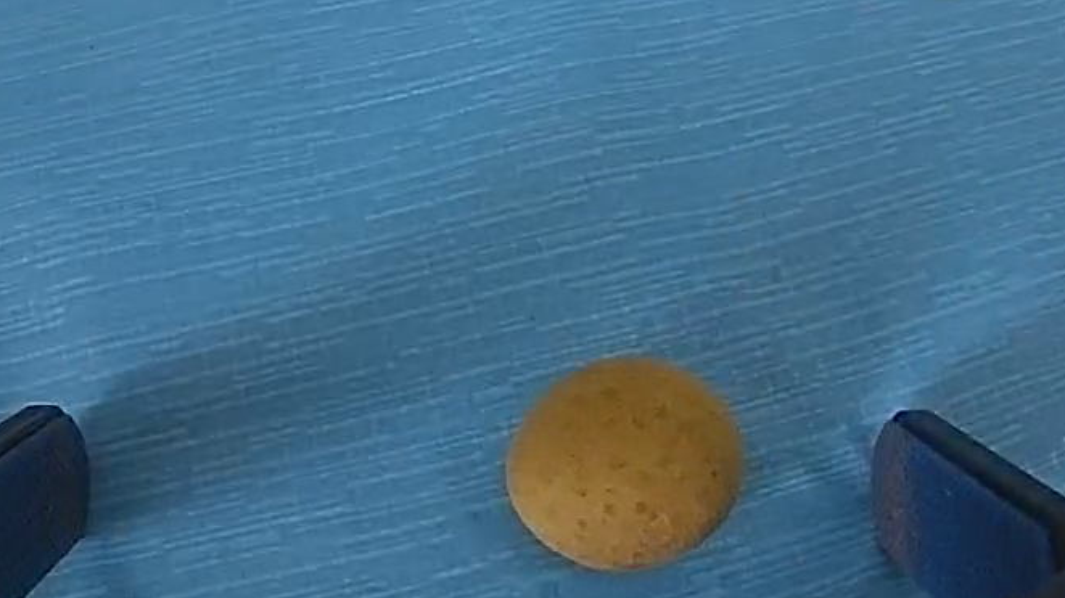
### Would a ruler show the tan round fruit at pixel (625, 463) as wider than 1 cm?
yep

